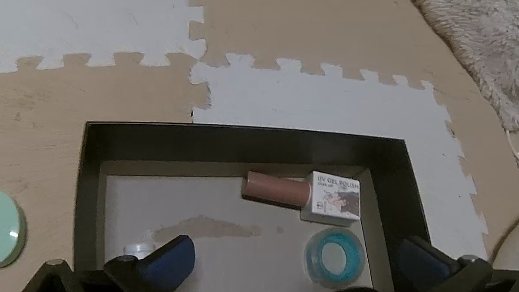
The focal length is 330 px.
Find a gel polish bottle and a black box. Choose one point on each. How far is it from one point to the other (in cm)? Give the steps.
Gel polish bottle: pixel (304, 197), depth ≈ 22.2 cm
Black box: pixel (237, 134), depth ≈ 17.5 cm
Offset across the image ≈ 5.4 cm
Depth offset = 22.2 − 17.5 = 4.7 cm
Total distance = √(offset across the image² + depth offset²) = √(5.4² + 4.7²) = 7.2 cm
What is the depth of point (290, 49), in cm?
30.3
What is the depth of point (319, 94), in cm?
29.4
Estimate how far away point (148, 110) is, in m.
0.22
